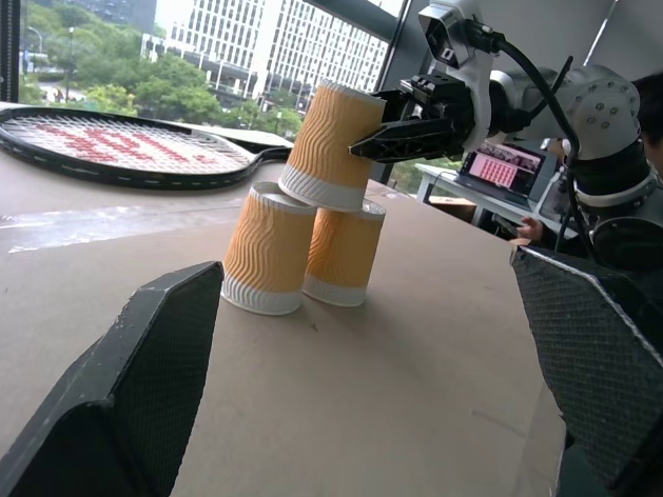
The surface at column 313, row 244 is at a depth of 35.3 cm.
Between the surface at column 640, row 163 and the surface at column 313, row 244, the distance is 30.3 cm.
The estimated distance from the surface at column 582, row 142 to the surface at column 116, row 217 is 42.1 cm.
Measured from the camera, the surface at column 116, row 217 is 36.2 cm away.
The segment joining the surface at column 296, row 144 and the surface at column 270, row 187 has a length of 4.0 cm.
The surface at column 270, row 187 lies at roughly 32.7 cm from the camera.
